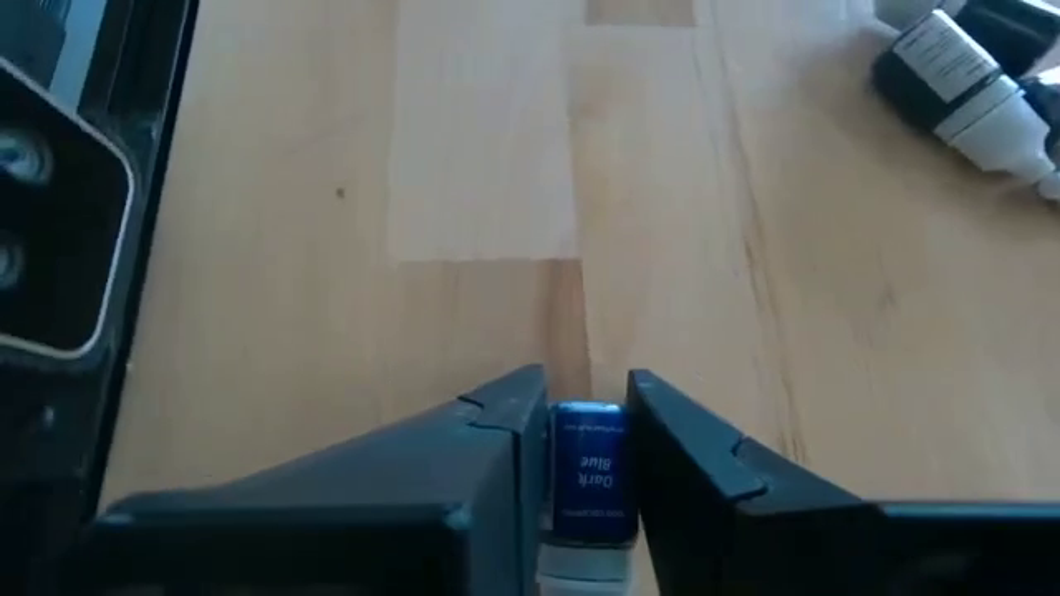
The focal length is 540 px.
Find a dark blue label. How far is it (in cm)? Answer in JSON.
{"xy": [593, 507], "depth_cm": 8.7}
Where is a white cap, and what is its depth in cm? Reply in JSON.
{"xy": [580, 571], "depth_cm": 8.7}
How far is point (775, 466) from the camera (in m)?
0.066
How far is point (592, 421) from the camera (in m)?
0.091
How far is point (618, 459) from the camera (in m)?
0.090
